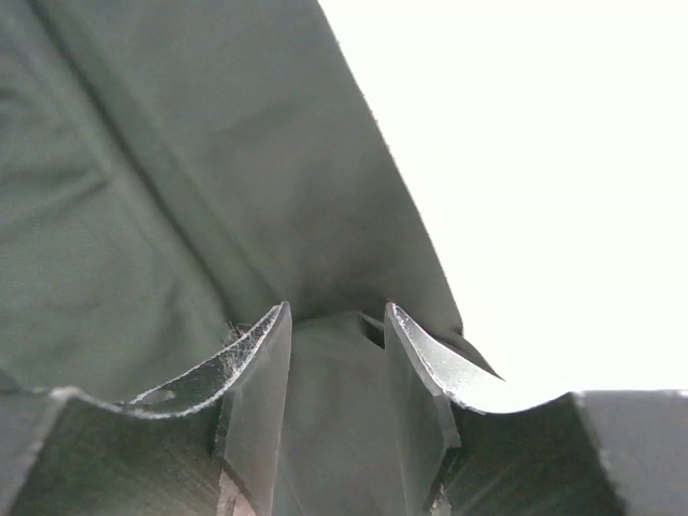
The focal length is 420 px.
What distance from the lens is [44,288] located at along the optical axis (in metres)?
0.19

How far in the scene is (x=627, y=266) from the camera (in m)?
0.30

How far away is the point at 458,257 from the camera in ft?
0.84

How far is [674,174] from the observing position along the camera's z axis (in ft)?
0.96

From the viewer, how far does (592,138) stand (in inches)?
10.48

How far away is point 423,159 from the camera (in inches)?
9.19

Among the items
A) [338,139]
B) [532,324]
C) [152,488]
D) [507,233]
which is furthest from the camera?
[532,324]

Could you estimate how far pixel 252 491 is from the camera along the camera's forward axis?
0.09 meters

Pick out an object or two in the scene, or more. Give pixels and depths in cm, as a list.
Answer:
- black t-shirt [160, 194]: 19.7 cm

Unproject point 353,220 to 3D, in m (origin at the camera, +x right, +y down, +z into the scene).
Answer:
(0.006, -0.021, 0.229)

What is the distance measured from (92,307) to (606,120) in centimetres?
31.7

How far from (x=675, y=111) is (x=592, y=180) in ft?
0.25

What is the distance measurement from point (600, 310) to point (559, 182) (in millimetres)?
106

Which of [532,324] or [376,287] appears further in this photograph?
[532,324]

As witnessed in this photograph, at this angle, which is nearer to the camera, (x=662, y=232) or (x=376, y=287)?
(x=376, y=287)

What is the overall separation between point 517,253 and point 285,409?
173 mm

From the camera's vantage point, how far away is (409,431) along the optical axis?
10.0cm

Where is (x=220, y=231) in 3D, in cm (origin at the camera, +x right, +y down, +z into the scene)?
(-6.0, -1.4, 20.9)
